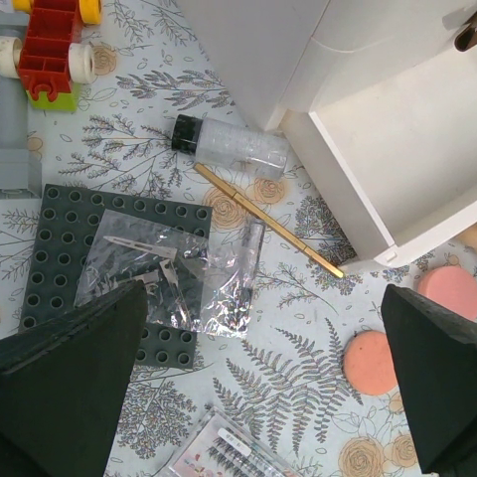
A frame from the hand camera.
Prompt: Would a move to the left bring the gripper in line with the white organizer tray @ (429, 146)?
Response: Nope

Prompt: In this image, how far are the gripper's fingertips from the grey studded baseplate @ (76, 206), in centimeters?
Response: 22.7 centimeters

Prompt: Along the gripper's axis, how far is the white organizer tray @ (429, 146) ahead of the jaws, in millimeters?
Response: 247 millimeters

